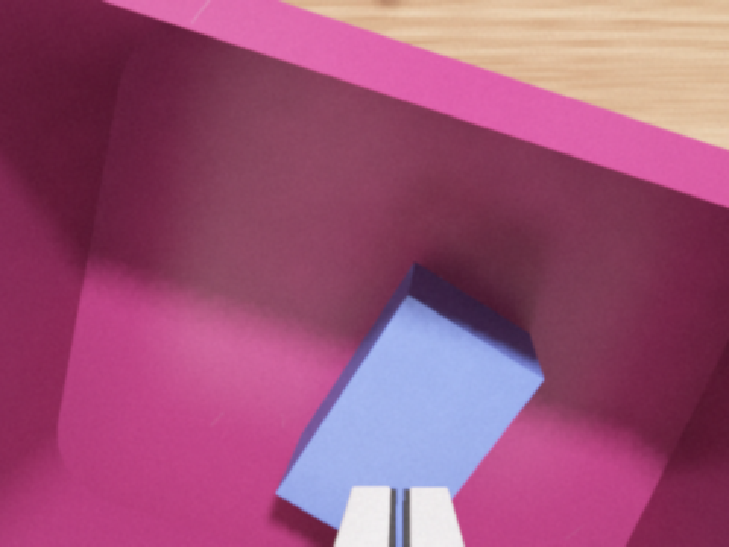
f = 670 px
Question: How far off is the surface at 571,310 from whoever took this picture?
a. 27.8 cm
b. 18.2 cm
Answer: b

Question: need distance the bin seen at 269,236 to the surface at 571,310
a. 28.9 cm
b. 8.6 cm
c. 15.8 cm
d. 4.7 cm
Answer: b

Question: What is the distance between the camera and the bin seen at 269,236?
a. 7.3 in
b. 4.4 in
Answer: a

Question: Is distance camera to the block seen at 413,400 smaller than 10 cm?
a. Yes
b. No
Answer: b

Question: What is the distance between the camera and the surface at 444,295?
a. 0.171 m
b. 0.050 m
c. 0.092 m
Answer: a

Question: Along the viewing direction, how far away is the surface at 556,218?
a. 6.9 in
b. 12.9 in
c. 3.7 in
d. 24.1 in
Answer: a

